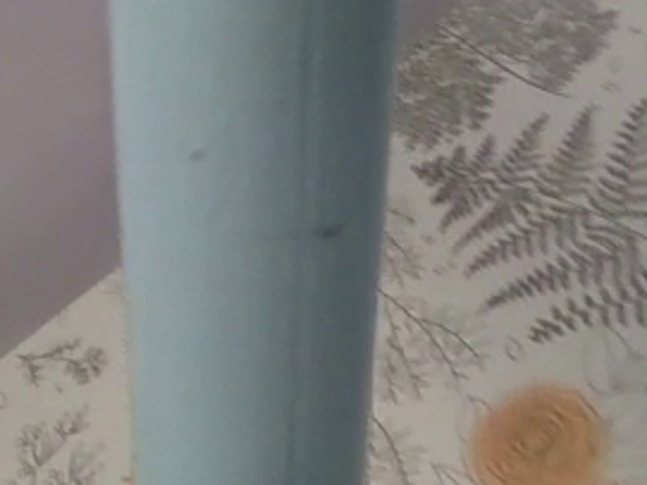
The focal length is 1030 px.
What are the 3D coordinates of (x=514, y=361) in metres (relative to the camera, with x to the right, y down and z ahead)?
(0.059, 0.037, 0.327)

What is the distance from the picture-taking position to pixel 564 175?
14.51 inches

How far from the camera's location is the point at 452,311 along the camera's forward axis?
0.351 metres

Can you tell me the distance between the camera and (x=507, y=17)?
1.452 feet

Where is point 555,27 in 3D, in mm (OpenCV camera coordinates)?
(93, -87, 424)

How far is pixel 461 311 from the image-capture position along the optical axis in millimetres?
349

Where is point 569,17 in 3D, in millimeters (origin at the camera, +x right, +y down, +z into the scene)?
(99, -91, 424)

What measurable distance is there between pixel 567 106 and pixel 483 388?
12.3 cm

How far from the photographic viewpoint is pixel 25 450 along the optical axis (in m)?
0.401

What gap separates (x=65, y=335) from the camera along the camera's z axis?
1.439 feet

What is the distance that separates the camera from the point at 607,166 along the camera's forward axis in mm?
363

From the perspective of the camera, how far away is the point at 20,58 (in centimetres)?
44.7

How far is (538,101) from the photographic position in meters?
0.400
